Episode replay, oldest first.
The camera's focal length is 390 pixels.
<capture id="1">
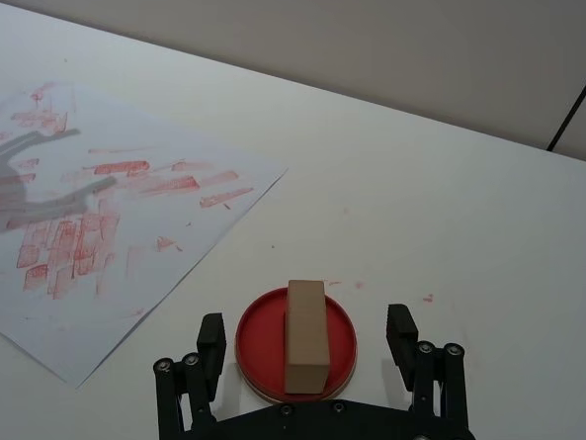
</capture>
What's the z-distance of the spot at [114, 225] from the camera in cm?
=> 27.5 cm
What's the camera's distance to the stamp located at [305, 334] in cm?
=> 18.0 cm
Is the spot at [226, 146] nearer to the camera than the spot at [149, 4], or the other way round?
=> The spot at [226, 146]
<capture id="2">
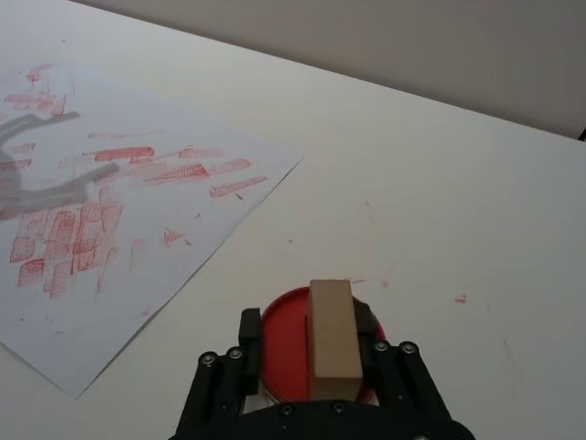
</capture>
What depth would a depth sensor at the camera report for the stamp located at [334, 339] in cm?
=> 14.7 cm
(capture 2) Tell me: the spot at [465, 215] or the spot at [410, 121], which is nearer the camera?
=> The spot at [465, 215]
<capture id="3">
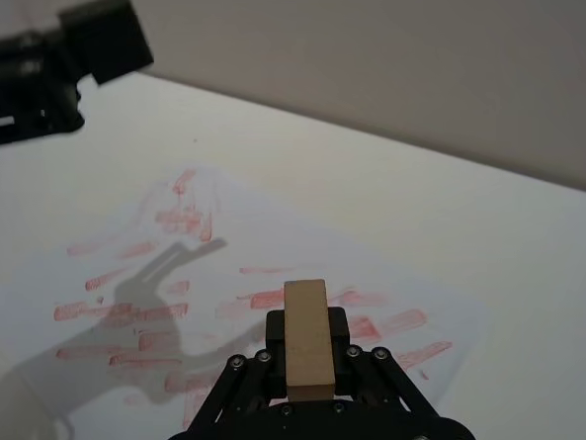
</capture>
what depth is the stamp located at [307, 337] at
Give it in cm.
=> 14.7 cm
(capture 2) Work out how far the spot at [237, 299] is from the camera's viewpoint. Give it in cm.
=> 21.4 cm
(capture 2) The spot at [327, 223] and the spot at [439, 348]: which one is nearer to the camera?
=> The spot at [439, 348]
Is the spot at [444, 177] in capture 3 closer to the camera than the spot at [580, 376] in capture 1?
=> Nope
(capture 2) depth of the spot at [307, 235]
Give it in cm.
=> 25.1 cm
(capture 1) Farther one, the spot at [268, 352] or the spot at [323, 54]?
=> The spot at [323, 54]
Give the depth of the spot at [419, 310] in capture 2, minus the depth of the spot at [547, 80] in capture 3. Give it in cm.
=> -7.9 cm
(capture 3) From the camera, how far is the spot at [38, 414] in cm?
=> 22.6 cm
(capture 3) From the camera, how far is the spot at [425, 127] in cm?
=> 37.4 cm
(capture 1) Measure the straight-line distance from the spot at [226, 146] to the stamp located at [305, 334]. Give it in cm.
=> 21.7 cm
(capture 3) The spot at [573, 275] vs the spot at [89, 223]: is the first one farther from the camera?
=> Nope
